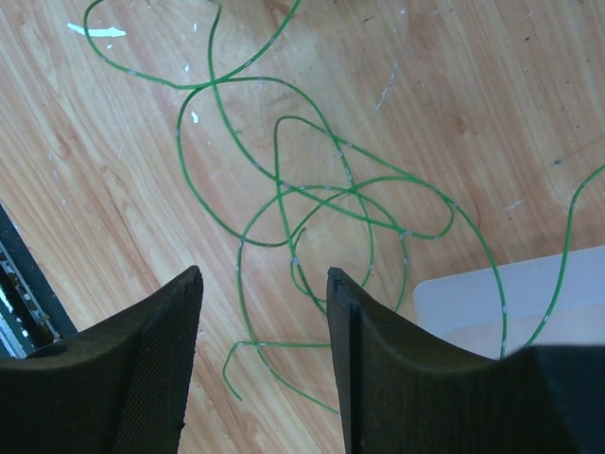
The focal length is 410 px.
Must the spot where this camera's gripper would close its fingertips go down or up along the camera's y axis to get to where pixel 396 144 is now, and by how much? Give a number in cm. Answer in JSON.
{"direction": "up", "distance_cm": 6.2}

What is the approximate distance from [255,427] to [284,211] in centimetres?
14.4

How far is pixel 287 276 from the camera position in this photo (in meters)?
0.238

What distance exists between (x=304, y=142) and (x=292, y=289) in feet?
0.279

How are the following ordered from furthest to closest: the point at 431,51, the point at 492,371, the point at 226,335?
the point at 226,335
the point at 431,51
the point at 492,371

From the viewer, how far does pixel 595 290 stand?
0.225 metres

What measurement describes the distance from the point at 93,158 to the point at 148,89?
2.10 inches

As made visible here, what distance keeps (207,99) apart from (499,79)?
151mm

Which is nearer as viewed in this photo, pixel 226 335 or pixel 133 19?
pixel 133 19

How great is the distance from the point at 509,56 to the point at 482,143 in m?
0.043

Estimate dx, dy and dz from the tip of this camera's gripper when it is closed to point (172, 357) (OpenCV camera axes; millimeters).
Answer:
(-19, 14, -48)

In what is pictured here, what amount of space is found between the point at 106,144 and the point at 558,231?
0.833 ft

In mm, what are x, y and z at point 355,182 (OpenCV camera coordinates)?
(29, -24, 223)

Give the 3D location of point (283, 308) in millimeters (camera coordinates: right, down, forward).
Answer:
(-12, 49, 243)

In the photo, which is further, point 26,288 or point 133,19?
point 26,288

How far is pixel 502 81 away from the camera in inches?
8.14

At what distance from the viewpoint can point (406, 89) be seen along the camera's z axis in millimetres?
211

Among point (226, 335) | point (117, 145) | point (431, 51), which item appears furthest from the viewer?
point (226, 335)

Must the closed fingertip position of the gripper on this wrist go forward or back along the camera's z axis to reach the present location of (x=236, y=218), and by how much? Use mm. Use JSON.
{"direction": "forward", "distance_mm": 84}

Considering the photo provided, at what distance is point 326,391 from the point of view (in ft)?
0.828

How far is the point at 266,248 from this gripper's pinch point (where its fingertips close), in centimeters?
8.7

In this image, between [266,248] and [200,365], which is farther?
[200,365]

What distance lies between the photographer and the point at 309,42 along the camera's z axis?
0.209m

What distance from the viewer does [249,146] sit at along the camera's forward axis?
0.223 metres

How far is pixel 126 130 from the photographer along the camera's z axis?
22.6 centimetres

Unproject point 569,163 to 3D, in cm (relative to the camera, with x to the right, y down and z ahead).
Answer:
(13.6, -3.3, 21.3)

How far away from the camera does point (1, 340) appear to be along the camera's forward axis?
10.38 inches
